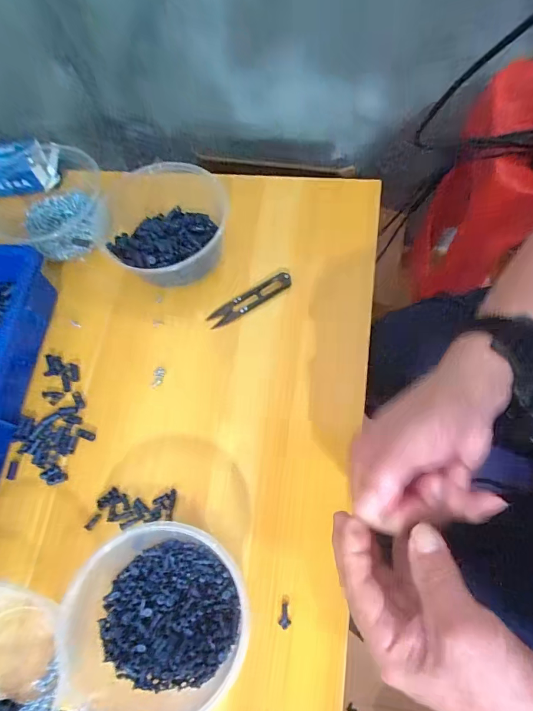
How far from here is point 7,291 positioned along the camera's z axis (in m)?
0.46

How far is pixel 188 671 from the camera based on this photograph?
25.9 centimetres

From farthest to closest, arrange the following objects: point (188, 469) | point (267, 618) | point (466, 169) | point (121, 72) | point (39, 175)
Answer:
point (121, 72), point (466, 169), point (39, 175), point (188, 469), point (267, 618)

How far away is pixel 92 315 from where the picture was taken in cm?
45.1

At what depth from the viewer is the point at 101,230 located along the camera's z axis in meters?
0.49

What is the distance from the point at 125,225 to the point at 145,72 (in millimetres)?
422

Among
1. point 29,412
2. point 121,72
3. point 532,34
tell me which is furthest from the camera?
point 121,72

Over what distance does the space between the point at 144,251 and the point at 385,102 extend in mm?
637

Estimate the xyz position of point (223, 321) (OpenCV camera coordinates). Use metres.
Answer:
(-0.043, -0.021, 0.432)

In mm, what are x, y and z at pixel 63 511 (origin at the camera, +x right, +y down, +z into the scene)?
(-196, 162, 357)

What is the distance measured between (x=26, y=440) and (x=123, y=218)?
311mm

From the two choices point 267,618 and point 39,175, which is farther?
point 39,175

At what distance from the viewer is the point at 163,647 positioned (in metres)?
0.27

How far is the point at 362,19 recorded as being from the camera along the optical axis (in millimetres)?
665

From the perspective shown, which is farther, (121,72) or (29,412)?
(121,72)

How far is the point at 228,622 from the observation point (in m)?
0.27

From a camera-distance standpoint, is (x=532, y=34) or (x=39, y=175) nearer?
(x=39, y=175)

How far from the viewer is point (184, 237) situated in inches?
17.89

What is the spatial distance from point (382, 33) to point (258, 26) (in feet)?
0.63

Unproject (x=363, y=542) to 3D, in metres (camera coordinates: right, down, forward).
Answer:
(0.060, 0.121, 0.206)

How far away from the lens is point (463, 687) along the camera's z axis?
0.14 metres

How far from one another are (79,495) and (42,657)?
0.14 meters

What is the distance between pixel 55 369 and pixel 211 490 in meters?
0.22
